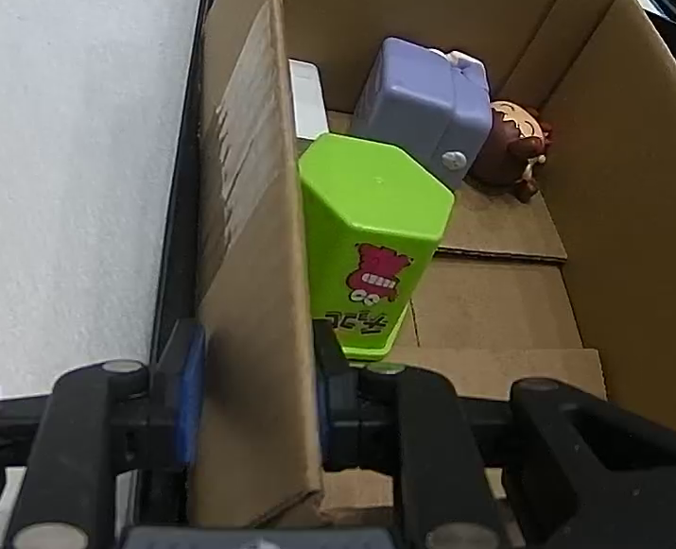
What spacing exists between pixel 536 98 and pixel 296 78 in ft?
0.362

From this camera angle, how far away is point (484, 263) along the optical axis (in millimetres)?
270

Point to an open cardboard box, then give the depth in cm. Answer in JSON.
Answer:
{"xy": [256, 154], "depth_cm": 15.3}

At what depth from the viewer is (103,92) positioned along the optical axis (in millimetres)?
261

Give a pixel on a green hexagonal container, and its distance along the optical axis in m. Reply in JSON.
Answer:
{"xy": [374, 239], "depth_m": 0.187}

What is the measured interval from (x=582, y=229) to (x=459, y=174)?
0.058 meters

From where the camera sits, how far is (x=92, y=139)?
9.76 inches

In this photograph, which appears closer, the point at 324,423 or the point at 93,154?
the point at 324,423

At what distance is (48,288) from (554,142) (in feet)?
0.697

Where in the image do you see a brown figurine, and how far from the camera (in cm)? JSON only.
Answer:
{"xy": [516, 149], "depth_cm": 27.2}

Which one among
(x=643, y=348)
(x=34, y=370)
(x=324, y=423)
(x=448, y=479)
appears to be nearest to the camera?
(x=448, y=479)

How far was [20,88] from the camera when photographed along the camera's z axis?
0.811 ft

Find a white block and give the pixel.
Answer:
(308,97)

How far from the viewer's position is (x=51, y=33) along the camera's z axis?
0.267 metres

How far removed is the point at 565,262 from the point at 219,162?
16.0 centimetres

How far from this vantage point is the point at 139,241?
0.768ft

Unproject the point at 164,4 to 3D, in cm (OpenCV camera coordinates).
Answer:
(-7.9, -12.3, 29.9)

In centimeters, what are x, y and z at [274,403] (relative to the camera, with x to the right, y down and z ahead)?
(-1.0, 2.2, 11.6)

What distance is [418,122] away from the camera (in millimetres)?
245

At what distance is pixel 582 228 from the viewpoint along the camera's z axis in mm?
273

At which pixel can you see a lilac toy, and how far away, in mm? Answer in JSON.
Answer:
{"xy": [422, 107], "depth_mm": 241}

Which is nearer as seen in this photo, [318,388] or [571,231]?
[318,388]
